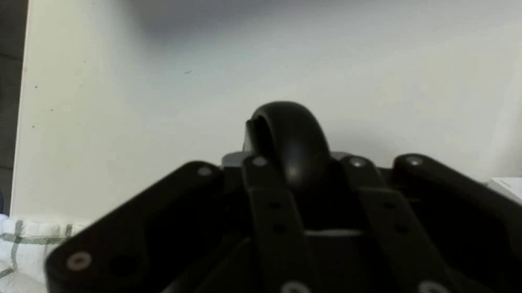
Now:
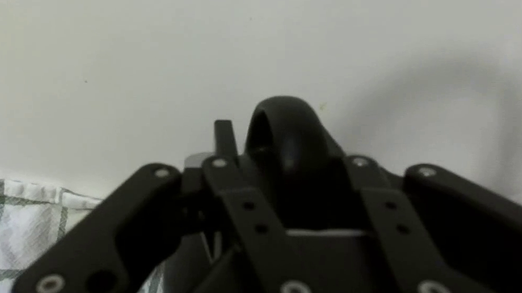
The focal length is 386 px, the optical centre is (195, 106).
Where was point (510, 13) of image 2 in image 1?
hidden
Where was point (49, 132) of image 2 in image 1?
hidden
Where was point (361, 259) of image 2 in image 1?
on the gripper
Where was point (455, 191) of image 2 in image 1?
on the gripper
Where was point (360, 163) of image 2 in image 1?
on the gripper
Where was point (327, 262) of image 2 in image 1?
on the gripper
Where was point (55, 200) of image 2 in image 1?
out of view
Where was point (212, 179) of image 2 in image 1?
on the gripper
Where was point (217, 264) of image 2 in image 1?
on the gripper
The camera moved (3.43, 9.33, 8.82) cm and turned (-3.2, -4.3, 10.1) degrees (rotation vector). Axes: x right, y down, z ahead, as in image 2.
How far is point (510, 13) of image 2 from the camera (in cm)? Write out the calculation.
Match in image 1: hidden, so can't triangulate
Depth ≈ 20.6 cm
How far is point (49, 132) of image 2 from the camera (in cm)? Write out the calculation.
Match in image 1: hidden, so can't triangulate
Depth ≈ 21.4 cm
